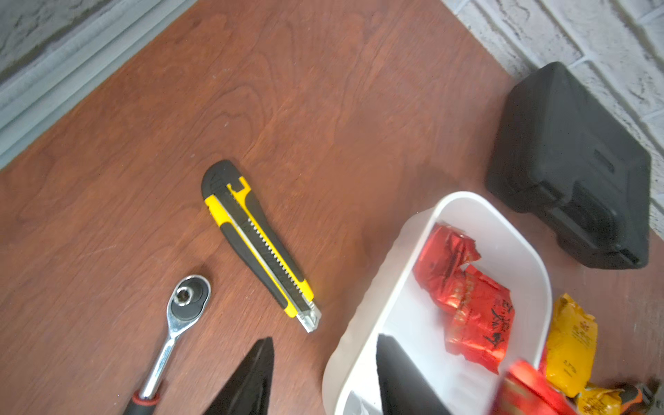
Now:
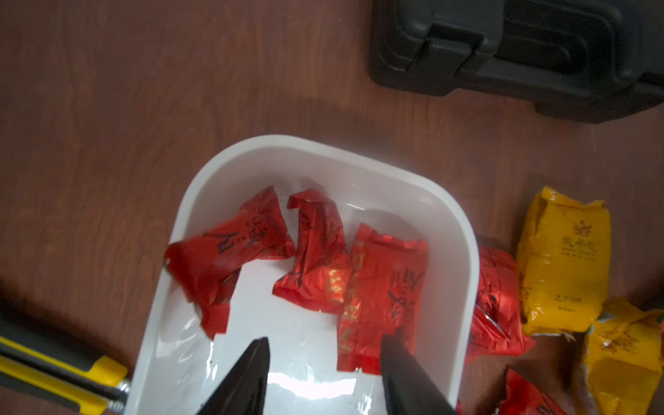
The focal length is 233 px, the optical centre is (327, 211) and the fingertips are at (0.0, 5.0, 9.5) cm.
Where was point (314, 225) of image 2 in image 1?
[461, 250]
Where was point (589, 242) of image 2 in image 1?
[587, 336]
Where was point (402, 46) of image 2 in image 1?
[524, 181]
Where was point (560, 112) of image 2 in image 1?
[574, 251]
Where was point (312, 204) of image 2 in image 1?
[462, 238]
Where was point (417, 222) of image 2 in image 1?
[506, 276]
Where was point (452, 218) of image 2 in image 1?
[542, 277]
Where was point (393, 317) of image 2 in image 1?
[493, 326]
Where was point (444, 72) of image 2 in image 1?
[534, 202]
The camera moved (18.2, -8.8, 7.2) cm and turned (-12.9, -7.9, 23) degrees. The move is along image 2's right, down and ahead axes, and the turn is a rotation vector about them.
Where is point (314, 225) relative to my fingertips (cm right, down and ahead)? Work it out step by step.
In image 1: (461, 250)
Lens distortion: small
Without the rotation = (461, 250) rotated by (12.9, 7.9, -23) degrees = (504, 131)
Parallax in x = 504 - 314 = 190 px
Pixels from centre = 504 - 327 = 177 px
Depth = (focal length * move right - pixels from centre * move ahead) / parallax = (233 * 18.2 - 177 * 7.2) / 190 = (4240.6 - 1274.4) / 190 = 2966.2 / 190 = 15.6 cm
Right of the camera = (x - centre x) * depth / focal length = (314 - 327) * 15.6 / 233 = -0.9 cm
Down from the camera = (y - centre y) * depth / focal length = (225 - 211) * 15.6 / 233 = 0.9 cm
From the fingertips = (right, down, depth) - fingertips = (-0.9, 0.9, 15.6) - (0.0, 5.0, 9.5) = (-0.9, -4.1, 6.1) cm
Is that point where the fingertips would close? no
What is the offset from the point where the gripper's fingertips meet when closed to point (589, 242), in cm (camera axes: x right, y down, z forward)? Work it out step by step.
In image 1: (587, 336)
Lens distortion: small
Without the rotation = (587, 336) rotated by (12.9, 7.9, -23) degrees = (681, 164)
Parallax in x = 681 - 589 = 92 px
Pixels from centre = 681 - 327 = 354 px
Depth = (focal length * move right - pixels from centre * move ahead) / parallax = (233 * 18.2 - 354 * 7.2) / 92 = (4240.6 - 2548.8) / 92 = 1691.8 / 92 = 18.4 cm
Right of the camera ~ 20.8 cm
Down from the camera ~ 2.3 cm
From the fingertips = (right, down, depth) - fingertips = (20.8, 2.3, 18.4) - (0.0, 5.0, 9.5) = (20.8, -2.7, 8.9) cm
Is that point where the fingertips would close? no
